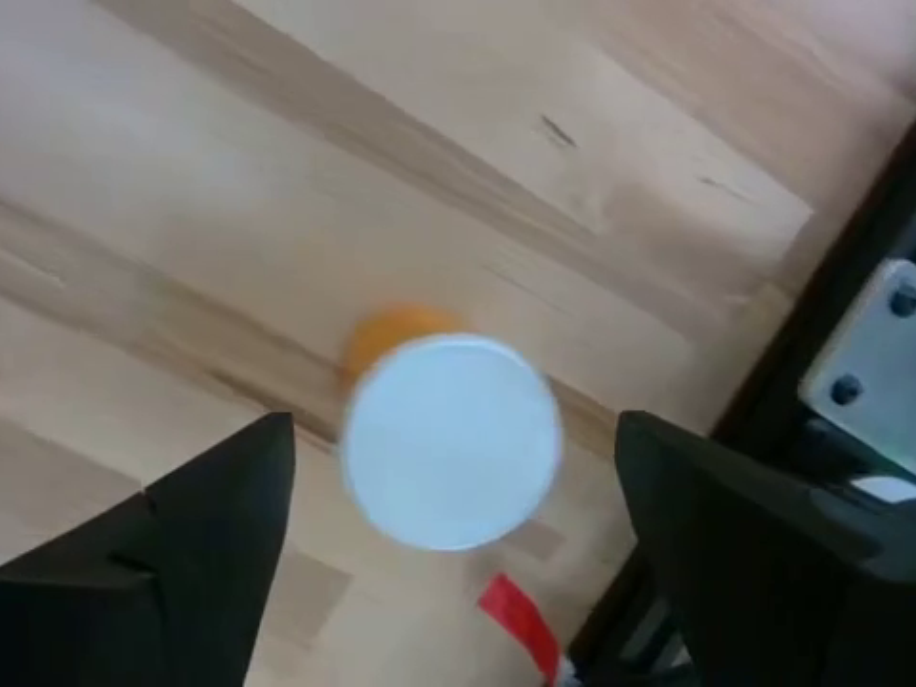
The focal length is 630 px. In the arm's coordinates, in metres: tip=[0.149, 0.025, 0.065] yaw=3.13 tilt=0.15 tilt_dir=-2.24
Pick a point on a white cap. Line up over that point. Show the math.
White cap: at (451, 428)
Spot straight below the gripper: (455, 424)
Error right in the image ≈ -0.001 m
Error up in the image ≈ -0.001 m
Image right, in the arm's axes = (cos(yaw), sin(yaw)) = (cos(3.13), sin(3.13)) = (-1.000, 0.012)
Image up, in the arm's axes = (-sin(yaw), cos(yaw)) = (-0.012, -1.000)
Move = error right × image right + error up × image up = -0.001 × (-1.000, 0.012) + (-0.001) × (-0.012, -1.000) = (0.001, 0.001) m
New position = tip + move = (0.149, 0.025) + (0.001, 0.001) = (0.150, 0.026) m
Distance to move = √(0.001² + 0.001²) = 0.001 m
Lined up already (within 0.02 m)? 0.001 < 0.02, so yes
